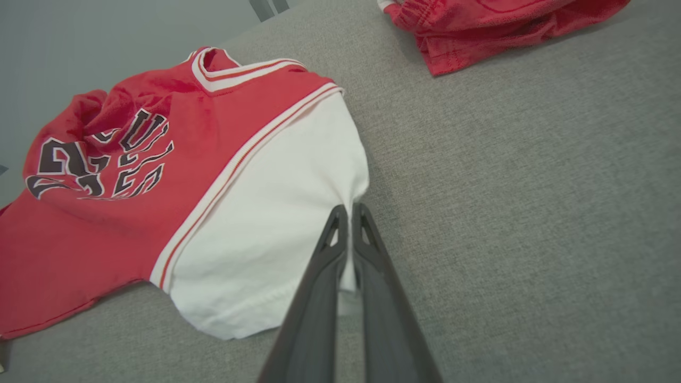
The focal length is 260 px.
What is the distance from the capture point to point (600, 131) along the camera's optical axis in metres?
0.138

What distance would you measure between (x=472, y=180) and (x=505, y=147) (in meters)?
0.028

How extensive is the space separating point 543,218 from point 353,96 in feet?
0.475

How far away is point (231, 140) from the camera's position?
0.652ft

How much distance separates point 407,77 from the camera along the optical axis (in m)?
0.194

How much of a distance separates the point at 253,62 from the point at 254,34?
0.281 feet

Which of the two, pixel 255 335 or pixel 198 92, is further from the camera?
pixel 198 92

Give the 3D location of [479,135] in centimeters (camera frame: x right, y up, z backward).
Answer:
(8.4, 3.3, -15.6)

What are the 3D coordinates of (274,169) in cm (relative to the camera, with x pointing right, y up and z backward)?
(-4.1, 1.3, -16.6)

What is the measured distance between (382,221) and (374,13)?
0.216 meters

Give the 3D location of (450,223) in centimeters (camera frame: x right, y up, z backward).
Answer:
(6.0, -1.8, -14.0)

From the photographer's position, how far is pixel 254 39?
0.321 meters

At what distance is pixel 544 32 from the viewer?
0.527 feet

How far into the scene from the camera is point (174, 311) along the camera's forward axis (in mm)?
166

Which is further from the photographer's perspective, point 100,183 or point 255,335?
point 100,183

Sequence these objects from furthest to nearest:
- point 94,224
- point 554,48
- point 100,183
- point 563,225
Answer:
point 100,183
point 94,224
point 554,48
point 563,225

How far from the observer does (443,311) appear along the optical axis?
0.412 feet

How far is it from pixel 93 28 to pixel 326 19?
0.639 meters

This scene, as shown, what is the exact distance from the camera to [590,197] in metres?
0.127

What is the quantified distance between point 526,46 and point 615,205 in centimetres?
11.9

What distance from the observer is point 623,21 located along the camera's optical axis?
0.166 metres

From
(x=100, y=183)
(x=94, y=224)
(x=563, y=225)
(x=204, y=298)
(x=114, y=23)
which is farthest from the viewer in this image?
(x=114, y=23)

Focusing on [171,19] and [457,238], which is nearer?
[457,238]
